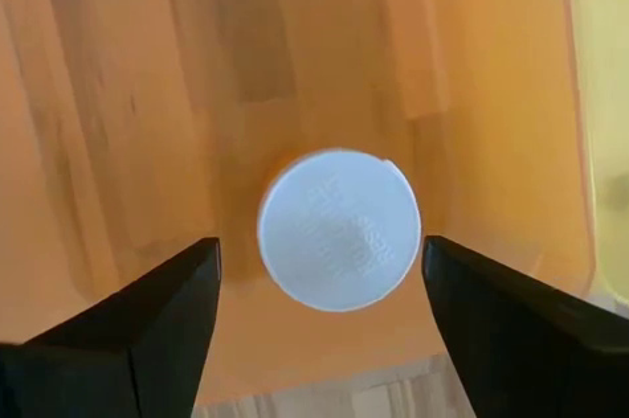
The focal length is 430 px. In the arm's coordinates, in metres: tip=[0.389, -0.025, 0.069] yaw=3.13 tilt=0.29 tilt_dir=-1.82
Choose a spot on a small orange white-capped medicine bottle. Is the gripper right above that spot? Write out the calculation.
Small orange white-capped medicine bottle: pixel (338, 228)
Where the gripper would land: (327, 252)
Gap right in the image ≈ 0.003 m
Gap up in the image ≈ 0.006 m
Image right, in the arm's axes = (cos(yaw), sin(yaw)) = (cos(3.13), sin(3.13)) = (-1.000, 0.012)
Image up, in the arm's axes = (-sin(yaw), cos(yaw)) = (-0.012, -1.000)
Move = gap right × image right + gap up × image up = 0.003 × (-1.000, 0.012) + 0.006 × (-0.012, -1.000) = (-0.003, -0.006) m
New position = tip + move = (0.389, -0.025) + (-0.003, -0.006) = (0.386, -0.031) m
Distance to move = √((-0.003)² + (-0.006)²) = 0.007 m
Lined up (within 0.02 m)? 0.007 < 0.02, so yes
